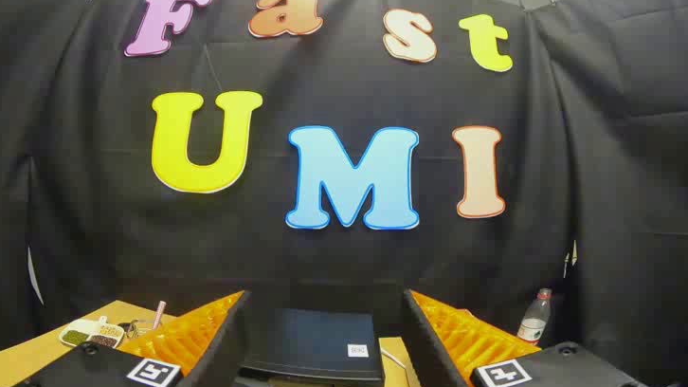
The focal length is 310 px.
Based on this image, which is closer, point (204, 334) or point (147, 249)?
point (204, 334)

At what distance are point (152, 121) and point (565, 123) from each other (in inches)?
54.24

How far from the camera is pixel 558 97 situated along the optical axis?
35.76 inches

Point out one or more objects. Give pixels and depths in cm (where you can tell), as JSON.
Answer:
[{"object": "clear bottle", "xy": [532, 316]}, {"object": "white cable", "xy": [394, 359]}, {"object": "black toaster oven", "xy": [311, 377], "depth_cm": 32.9}]

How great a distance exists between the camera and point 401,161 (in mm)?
847

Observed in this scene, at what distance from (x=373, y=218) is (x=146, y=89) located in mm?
814

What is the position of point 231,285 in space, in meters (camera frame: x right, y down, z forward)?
(-0.302, 0.289, 0.775)

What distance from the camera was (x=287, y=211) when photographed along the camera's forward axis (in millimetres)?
809

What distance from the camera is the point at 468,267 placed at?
0.864m

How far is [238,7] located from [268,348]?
109.5cm

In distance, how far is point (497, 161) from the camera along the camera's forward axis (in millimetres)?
891

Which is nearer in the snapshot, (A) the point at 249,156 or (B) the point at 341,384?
(B) the point at 341,384

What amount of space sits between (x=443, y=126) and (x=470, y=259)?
18.26 inches

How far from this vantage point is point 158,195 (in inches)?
29.59

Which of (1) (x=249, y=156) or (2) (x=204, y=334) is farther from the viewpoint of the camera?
(1) (x=249, y=156)

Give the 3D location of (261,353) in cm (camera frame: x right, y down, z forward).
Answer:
(-11.6, 26.4, 37.9)

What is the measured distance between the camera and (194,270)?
2.501 feet

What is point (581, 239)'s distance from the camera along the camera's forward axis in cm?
79.1
